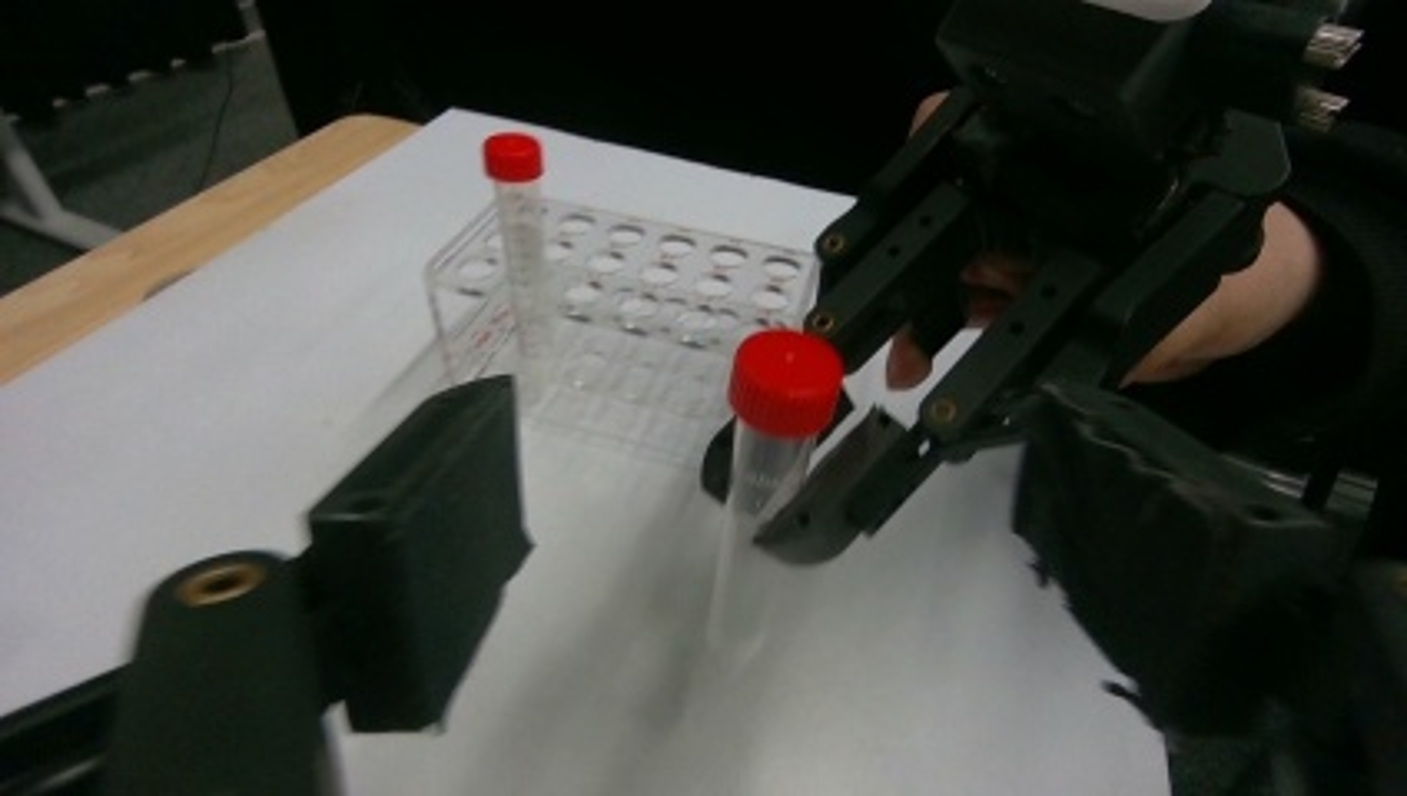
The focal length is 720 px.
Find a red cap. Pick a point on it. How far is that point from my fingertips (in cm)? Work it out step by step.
Where the fingertips would meet: pixel (764, 446), depth ~ 11.4 cm
Red cap: pixel (788, 373), depth ~ 13.6 cm
Forward = object depth - fingertip depth = 13.6 - 11.4 = 2.2 cm
Right of the fingertips ~ 0.6 cm
Down from the fingertips ~ -1.2 cm
Straight-line distance = sqrt(forward**2 + right**2 + down**2) = sqrt(2.2**2 + 0.6**2 + (-1.2)**2) = 2.6 cm
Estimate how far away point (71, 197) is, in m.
1.528
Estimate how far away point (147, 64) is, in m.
1.936
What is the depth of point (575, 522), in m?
0.297
